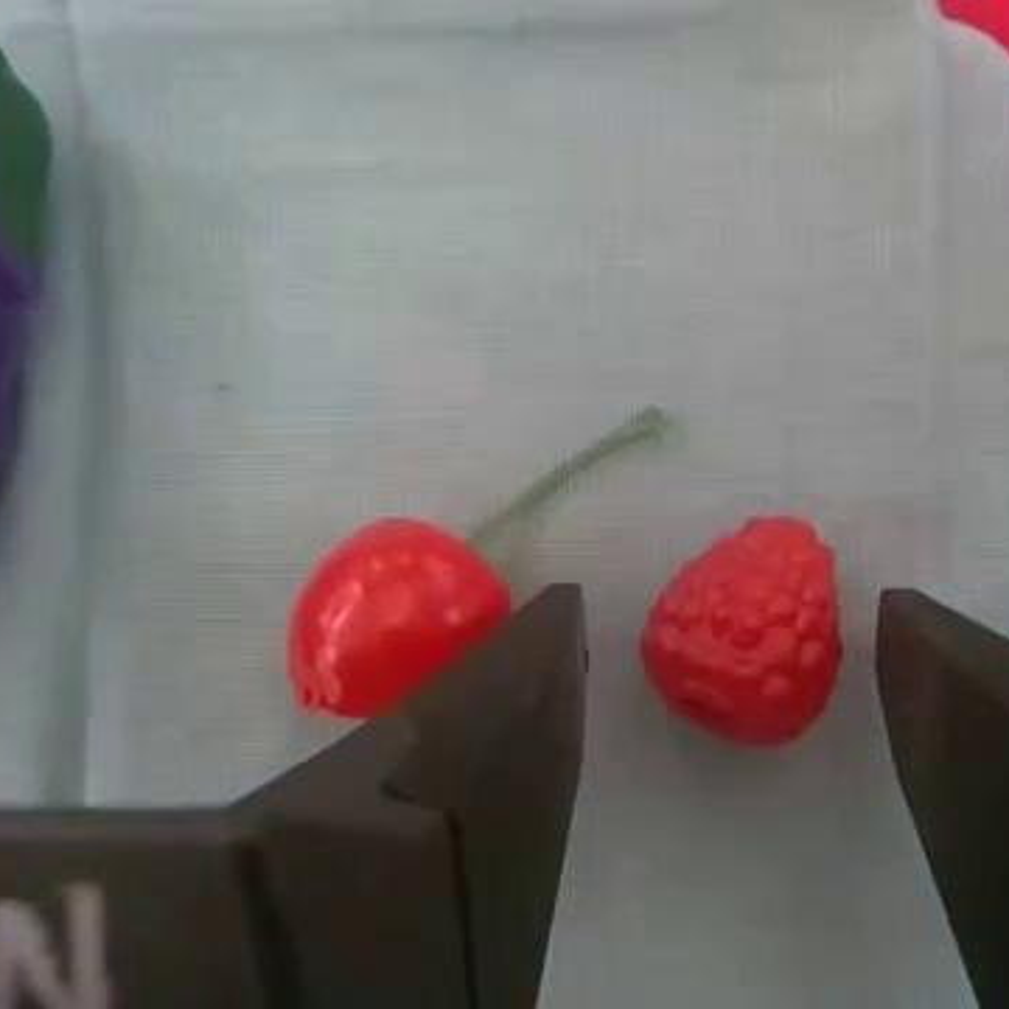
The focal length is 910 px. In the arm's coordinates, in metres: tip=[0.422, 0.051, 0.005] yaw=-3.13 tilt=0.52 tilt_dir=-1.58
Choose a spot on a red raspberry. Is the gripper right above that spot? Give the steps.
Red raspberry: at (746, 632)
Where the gripper would land: (731, 654)
Gap right in the image: about 0.000 m
Gap up in the image: about 0.002 m
Image right, in the arm's axes = (cos(yaw), sin(yaw)) = (cos(-3.13), sin(-3.13)) = (-1.000, -0.012)
Image up, in the arm's axes = (-sin(yaw), cos(yaw)) = (0.012, -1.000)
Move = gap right * image right + gap up * image up = 0.000 * (-1.000, -0.012) + 0.002 * (0.012, -1.000) = (0.000, -0.002) m
Goal = tip + move = (0.422, 0.051) + (0.000, -0.002) = (0.422, 0.049) m
Distance to move = sqrt(0.000^2 + (-0.002)^2) = 0.002 m
Lined up (within 0.02 m)? 0.002 < 0.02, so yes
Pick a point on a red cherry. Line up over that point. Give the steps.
Red cherry: at (393, 609)
Where the gripper would land: (731, 654)
Gap right in the image: about -0.038 m
Gap up in the image: about 0.004 m
Image right, in the arm's axes = (cos(yaw), sin(yaw)) = (cos(-3.13), sin(-3.13)) = (-1.000, -0.012)
Image up, in the arm's axes = (-sin(yaw), cos(yaw)) = (0.012, -1.000)
Move = gap right * image right + gap up * image up = -0.038 * (-1.000, -0.012) + 0.004 * (0.012, -1.000) = (0.038, -0.004) m
Goal = tip + move = (0.422, 0.051) + (0.038, -0.004) = (0.460, 0.047) m
Distance to move = sqrt(0.038^2 + (-0.004)^2) = 0.038 m
Lined up already (within 0.02 m)? 0.038 >= 0.02, so no
